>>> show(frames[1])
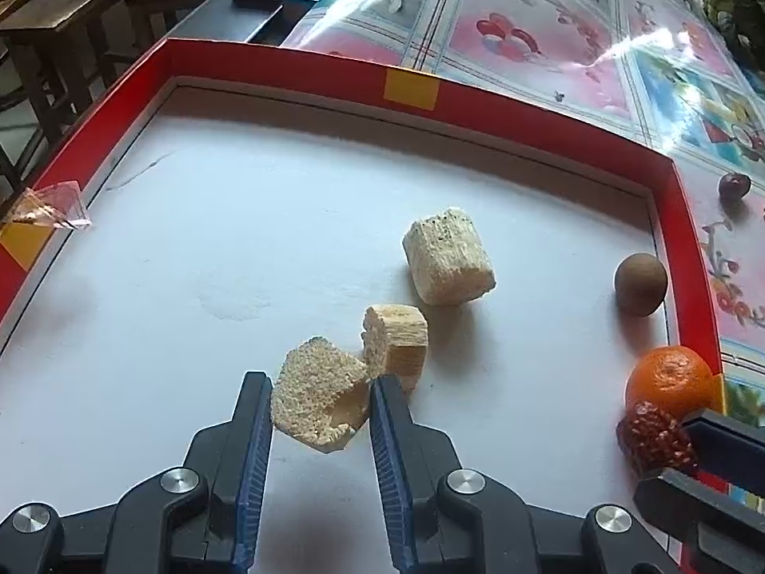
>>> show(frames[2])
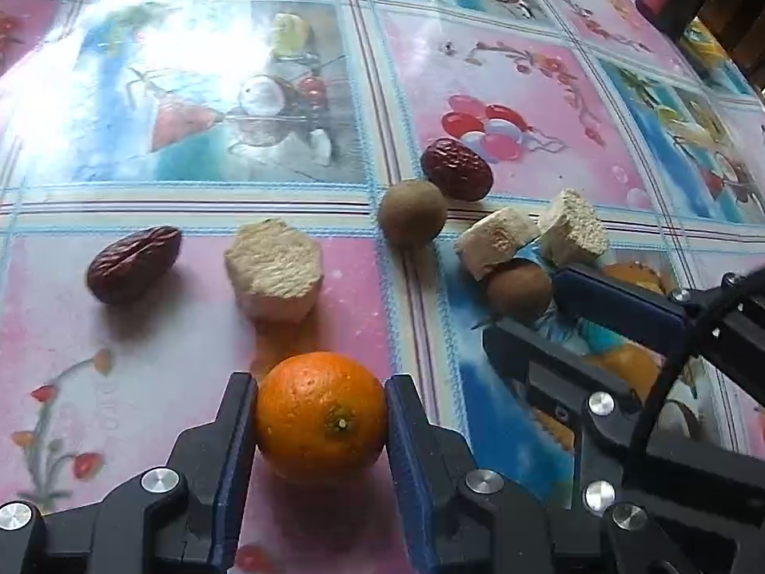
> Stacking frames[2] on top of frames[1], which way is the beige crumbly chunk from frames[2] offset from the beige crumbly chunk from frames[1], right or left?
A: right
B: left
B
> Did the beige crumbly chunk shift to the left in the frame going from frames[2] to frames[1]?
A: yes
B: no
B
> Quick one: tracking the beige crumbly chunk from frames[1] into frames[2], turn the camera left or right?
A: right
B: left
B
